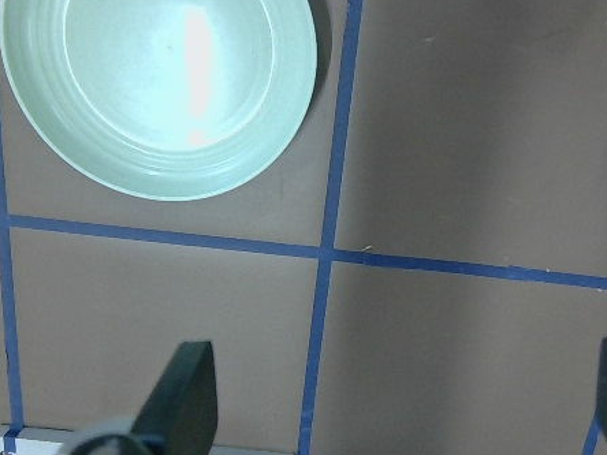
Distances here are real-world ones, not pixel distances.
How far is the spot at (324, 211) away from the spot at (458, 44)? Roughly is fine. Answer: about 15 cm
how far away is the spot at (309, 298) from the camera in this shot
Roughly is fine. Answer: about 49 cm
Estimate how far the spot at (187, 22) lies from the spot at (280, 384) in the physical scene. Roughly is fine. Answer: about 29 cm
does the spot at (280, 384) sit further than 30 cm away from the lens
Yes or no? Answer: yes
Depth estimate for the spot at (324, 211), please. Roughly is fine. Answer: about 46 cm
Report the depth value at the spot at (187, 22). Roughly is fine. Answer: about 41 cm
How far does the spot at (327, 120) lie from the point of view of this shot? Roughly is fine. Answer: about 43 cm
